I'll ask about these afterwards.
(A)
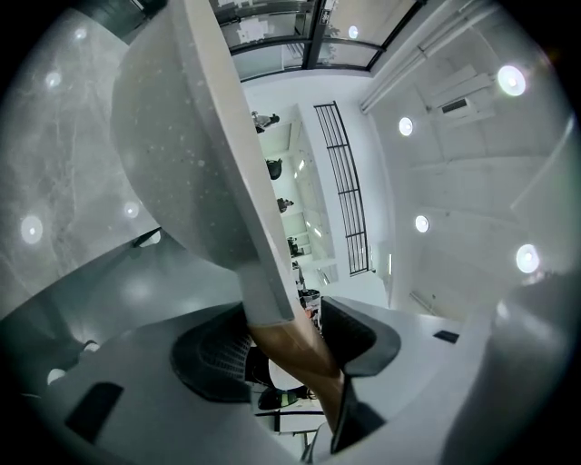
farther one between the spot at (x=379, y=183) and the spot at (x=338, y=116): spot at (x=379, y=183)
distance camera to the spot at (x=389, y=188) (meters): 3.87
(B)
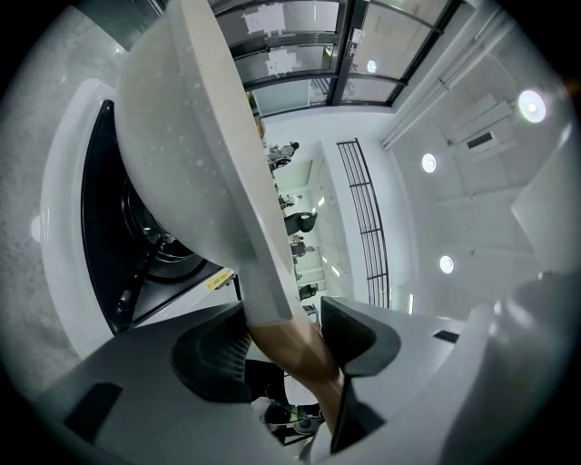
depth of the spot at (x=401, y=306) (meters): 3.66
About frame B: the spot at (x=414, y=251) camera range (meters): 3.49
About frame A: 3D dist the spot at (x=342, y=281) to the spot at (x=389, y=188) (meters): 3.57
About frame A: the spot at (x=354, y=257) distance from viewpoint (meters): 4.40
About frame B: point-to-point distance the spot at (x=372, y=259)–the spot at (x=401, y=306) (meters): 2.37
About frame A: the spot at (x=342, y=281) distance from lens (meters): 4.43
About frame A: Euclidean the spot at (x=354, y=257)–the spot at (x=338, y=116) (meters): 4.61
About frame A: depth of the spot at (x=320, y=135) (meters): 3.48
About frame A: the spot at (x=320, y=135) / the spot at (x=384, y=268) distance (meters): 5.90
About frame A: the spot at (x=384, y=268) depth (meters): 5.33
